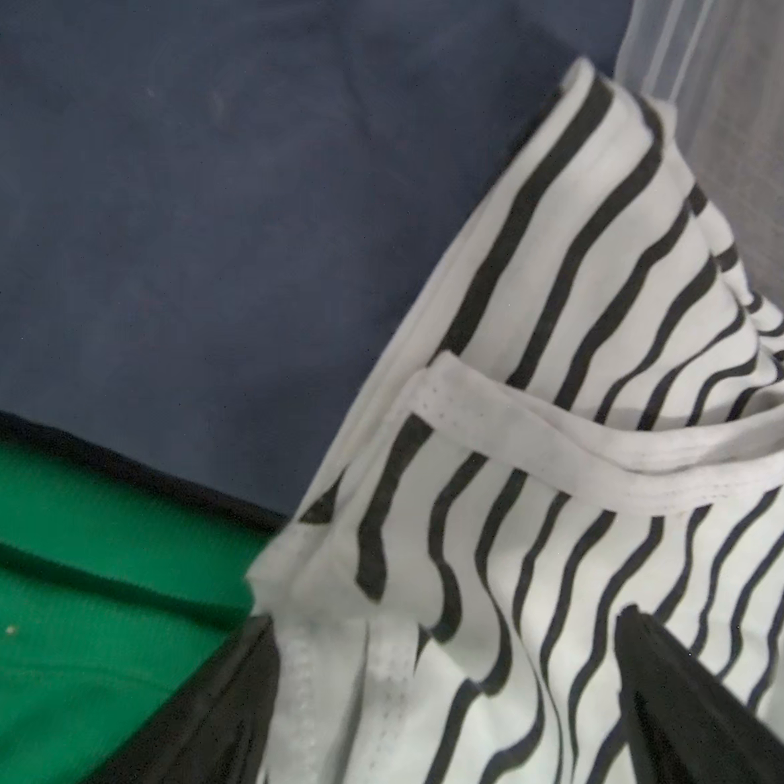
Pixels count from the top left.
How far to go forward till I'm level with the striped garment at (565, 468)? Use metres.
0.047m

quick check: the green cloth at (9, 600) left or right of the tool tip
Left

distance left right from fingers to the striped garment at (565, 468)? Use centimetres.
3.9cm right

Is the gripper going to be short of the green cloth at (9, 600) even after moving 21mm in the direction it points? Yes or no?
No

